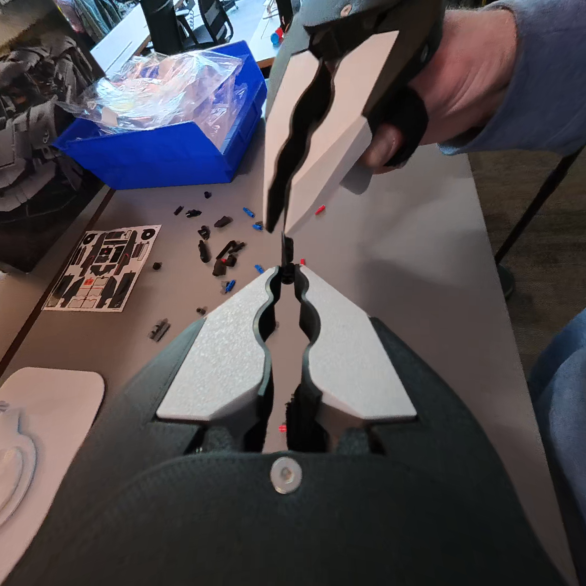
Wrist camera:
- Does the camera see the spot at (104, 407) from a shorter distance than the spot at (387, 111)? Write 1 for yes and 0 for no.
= 0
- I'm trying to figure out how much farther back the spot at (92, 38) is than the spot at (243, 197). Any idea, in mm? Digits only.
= 3056
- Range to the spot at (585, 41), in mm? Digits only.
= 148
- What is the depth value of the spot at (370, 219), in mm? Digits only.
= 308
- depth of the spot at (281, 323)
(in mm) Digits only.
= 273
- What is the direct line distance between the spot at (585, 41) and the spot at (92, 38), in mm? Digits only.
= 5436
